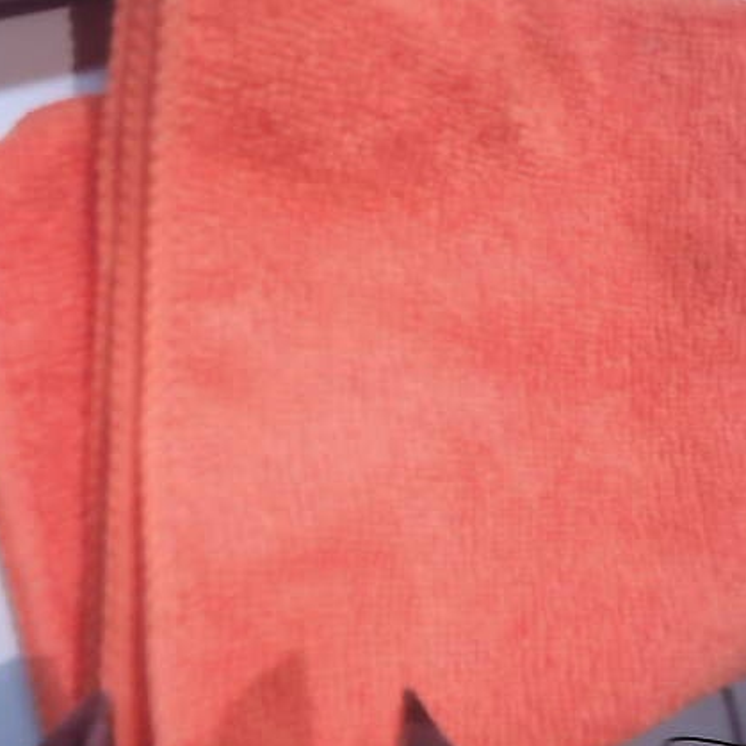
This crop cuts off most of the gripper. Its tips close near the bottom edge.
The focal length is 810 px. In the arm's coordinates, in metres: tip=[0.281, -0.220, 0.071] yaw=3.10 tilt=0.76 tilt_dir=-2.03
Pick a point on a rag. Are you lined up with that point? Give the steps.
Rag: at (460, 378)
Going straight down, the gripper lands at: (210, 687)
Error right in the picture ~ 0.046 m
Error up in the picture ~ 0.051 m
Picture right, in the arm's axes = (cos(yaw), sin(yaw)) = (cos(3.10), sin(3.10)) = (-0.999, 0.042)
Picture up, in the arm's axes = (-sin(yaw), cos(yaw)) = (-0.042, -0.999)
Move = error right * picture right + error up * picture up = 0.046 * (-0.999, 0.042) + 0.051 * (-0.042, -0.999) = (-0.048, -0.049) m
Goal = tip + move = (0.281, -0.220) + (-0.048, -0.049) = (0.233, -0.269) m
Distance to move = sqrt((-0.048)**2 + (-0.049)**2) = 0.069 m
Lined up (within 0.02 m)? 0.069 >= 0.02, so no
